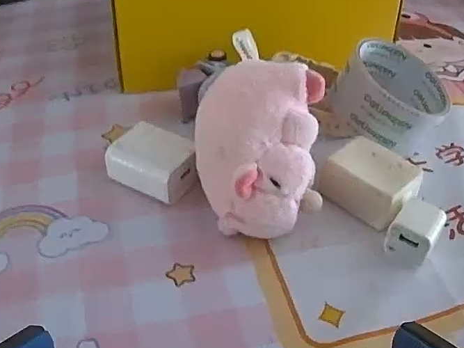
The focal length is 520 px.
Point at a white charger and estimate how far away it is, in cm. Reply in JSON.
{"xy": [151, 162], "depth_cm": 31.5}
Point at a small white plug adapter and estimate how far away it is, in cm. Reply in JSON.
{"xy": [415, 239], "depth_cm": 27.7}
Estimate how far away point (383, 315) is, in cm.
26.3
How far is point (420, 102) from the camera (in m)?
0.383
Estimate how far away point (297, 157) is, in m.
0.280
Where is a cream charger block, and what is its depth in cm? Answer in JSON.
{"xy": [370, 179], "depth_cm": 30.1}
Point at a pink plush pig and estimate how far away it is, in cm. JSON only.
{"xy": [259, 148], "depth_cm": 27.9}
